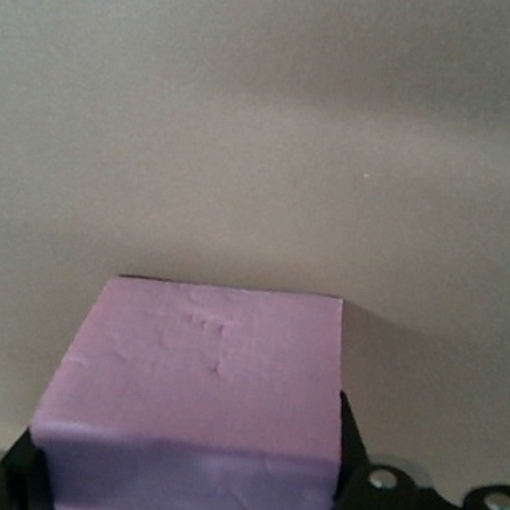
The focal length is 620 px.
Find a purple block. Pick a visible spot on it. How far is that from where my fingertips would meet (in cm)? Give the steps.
Where the fingertips would meet: at (200, 437), depth: about 16.4 cm
Purple block: at (186, 424), depth: about 12.2 cm
Forward = object depth - fingertip depth = 12.2 - 16.4 = -4.2 cm
Right of the fingertips: about 0.0 cm
Down from the fingertips: about -1.9 cm
Total distance = sqrt(forward^2 + right^2 + down^2) = sqrt((-4.2)^2 + 0.0^2 + (-1.9)^2) = 4.6 cm
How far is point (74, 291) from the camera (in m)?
0.176
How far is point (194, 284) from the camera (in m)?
0.169
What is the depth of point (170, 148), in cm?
15.5
